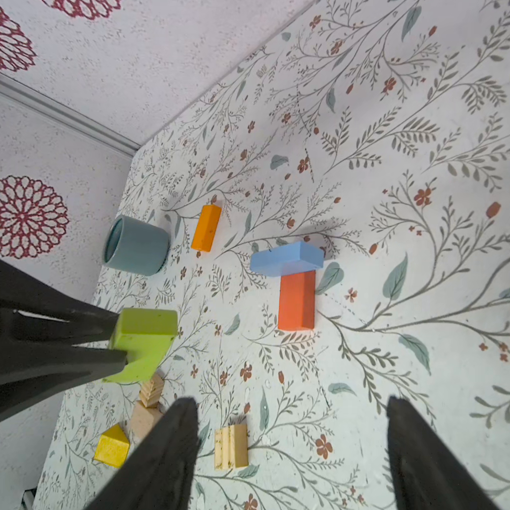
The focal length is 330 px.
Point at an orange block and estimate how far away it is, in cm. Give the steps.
Position in the image: (207, 226)
Edge pixels: (199, 251), (213, 204)
Span in the image = sqrt((213 - 199)^2 + (251 - 204)^2) = 49 px
True span ≈ 6.0 cm
Depth = focal length * true span / span in the image = 330 * 6.0 / 49 = 40.4 cm
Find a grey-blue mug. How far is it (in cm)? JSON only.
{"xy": [136, 245], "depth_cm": 48.6}
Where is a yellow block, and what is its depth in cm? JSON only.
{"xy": [111, 445], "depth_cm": 42.6}
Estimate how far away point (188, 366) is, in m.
0.388
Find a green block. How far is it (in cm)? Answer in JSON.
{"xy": [146, 341], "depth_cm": 18.1}
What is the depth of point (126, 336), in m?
0.174
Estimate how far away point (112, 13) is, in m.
0.546
